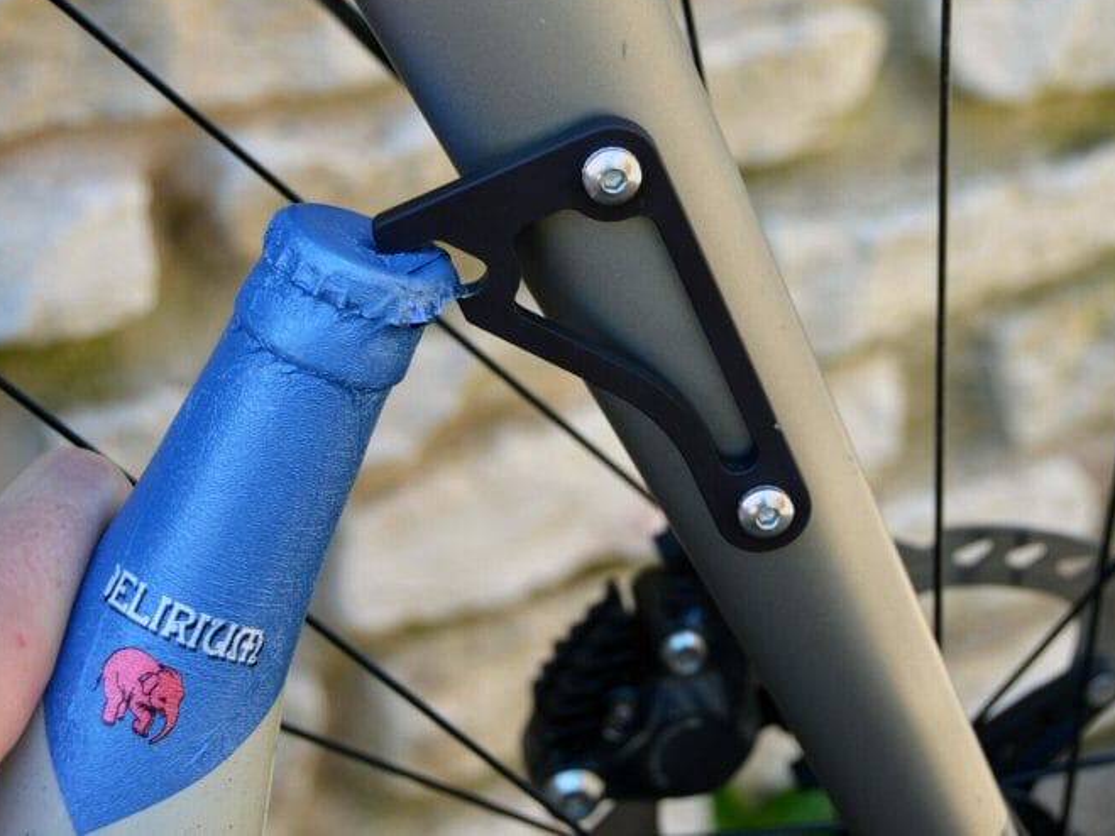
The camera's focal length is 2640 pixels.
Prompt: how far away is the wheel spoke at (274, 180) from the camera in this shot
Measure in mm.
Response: 544 millimetres.

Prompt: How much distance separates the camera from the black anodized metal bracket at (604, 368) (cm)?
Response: 44.6 centimetres.

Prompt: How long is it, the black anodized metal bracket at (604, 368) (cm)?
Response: 7.8 centimetres.

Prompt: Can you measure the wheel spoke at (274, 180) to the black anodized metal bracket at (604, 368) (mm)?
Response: 125 millimetres.

